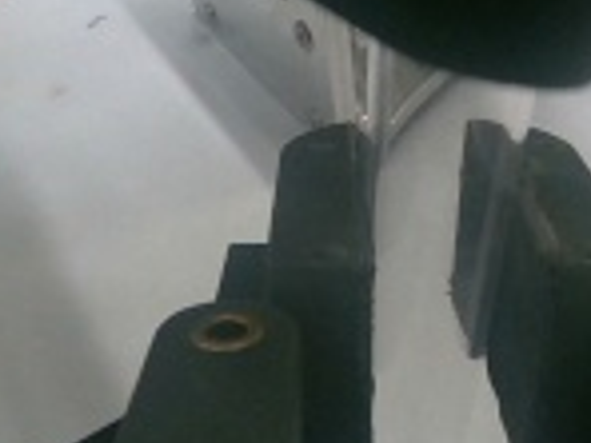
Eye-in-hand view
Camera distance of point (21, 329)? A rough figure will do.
Approximately 0.22 m.

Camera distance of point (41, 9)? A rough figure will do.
Approximately 0.33 m.

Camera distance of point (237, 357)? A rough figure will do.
Approximately 0.07 m.

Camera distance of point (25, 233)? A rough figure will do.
Approximately 0.25 m.

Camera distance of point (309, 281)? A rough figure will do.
Approximately 0.08 m.

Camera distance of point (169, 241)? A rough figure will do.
Approximately 0.24 m.

